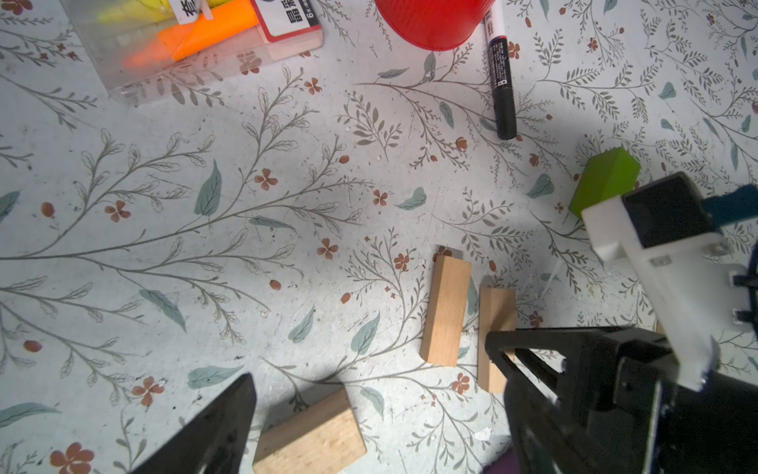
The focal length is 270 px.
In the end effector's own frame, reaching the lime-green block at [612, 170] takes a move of 0.21 m right, 0.03 m up and 0.18 m forward.
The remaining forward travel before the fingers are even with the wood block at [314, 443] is 0.03 m.
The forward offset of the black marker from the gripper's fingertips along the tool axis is 0.23 m.
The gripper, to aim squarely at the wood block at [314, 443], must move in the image down.
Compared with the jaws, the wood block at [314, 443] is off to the left.
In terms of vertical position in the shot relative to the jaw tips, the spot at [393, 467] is further down.
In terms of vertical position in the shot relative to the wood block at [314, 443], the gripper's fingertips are further up.
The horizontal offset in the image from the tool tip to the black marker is 0.10 m right.
